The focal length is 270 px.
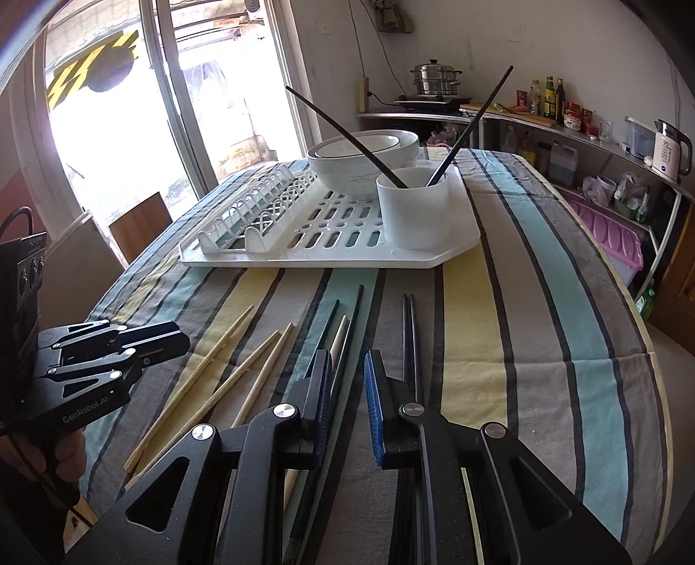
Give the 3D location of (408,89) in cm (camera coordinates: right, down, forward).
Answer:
(42.9, -136.5, 138.8)

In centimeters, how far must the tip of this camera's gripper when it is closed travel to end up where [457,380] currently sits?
8.0

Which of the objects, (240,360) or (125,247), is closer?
(240,360)

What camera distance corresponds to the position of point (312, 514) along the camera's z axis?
0.11 meters

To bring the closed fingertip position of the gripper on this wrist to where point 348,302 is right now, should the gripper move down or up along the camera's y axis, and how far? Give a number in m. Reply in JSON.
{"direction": "up", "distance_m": 0.027}

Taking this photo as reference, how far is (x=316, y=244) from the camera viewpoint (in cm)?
28.8

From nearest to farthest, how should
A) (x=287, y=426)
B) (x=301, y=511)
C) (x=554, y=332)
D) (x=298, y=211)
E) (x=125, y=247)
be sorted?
(x=287, y=426)
(x=301, y=511)
(x=554, y=332)
(x=298, y=211)
(x=125, y=247)

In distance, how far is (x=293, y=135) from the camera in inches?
54.56

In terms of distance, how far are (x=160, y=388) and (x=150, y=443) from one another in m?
0.05

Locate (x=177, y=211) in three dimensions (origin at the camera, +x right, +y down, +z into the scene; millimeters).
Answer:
(-839, -402, 1105)

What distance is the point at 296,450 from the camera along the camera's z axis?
0.216 feet

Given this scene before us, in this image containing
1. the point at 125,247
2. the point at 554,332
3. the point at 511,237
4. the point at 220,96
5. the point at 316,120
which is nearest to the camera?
the point at 554,332

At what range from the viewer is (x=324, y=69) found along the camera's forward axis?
1.07m

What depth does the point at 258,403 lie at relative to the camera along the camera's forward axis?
16.9 cm

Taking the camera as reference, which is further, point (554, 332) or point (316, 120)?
point (316, 120)

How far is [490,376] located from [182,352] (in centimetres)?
21.8

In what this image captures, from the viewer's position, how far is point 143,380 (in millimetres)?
194

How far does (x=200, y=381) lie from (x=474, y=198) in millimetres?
386

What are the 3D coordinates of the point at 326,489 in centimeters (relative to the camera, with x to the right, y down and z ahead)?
(-1.1, 11.2, 12.2)

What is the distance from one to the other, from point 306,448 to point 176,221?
590 millimetres

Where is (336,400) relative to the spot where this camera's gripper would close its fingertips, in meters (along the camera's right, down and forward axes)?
(-0.007, 0.034, 0.034)

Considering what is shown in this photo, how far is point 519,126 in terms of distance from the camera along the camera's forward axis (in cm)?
98.7

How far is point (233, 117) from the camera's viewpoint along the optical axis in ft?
5.29

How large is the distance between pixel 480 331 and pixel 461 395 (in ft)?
0.18

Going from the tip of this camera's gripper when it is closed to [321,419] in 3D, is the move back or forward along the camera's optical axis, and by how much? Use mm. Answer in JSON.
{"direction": "back", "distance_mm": 51}

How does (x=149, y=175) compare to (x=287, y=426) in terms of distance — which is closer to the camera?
(x=287, y=426)

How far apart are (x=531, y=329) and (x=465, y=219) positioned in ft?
0.44
